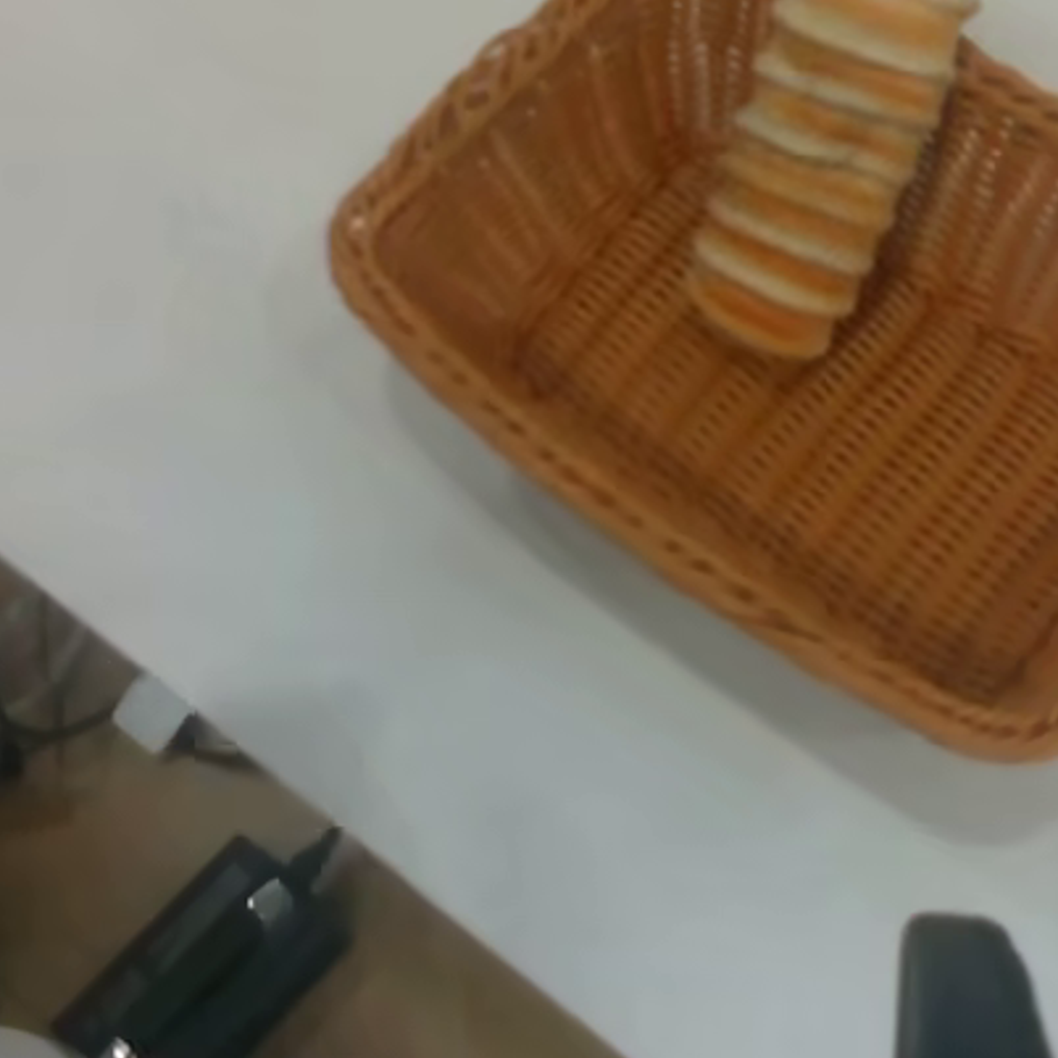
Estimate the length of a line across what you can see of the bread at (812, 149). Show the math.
Physical span ≈ 5.9 cm
Edge pixels: (736, 123), (907, 183)
Span in pixels = √((907 − 736)² + (183 − 123)²) = 181 px
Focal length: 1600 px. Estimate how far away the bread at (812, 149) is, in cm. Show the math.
Depth = focal length × physical span / span in pixels = 1600 × 5.9 / 181 = 52.2 cm
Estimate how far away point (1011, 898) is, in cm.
51.0
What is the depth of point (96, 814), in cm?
142.5
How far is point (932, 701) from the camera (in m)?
0.44
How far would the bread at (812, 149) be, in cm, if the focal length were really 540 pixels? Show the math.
Depth = focal length × physical span / span in pixels = 540 × 5.9 / 181 = 17.6 cm
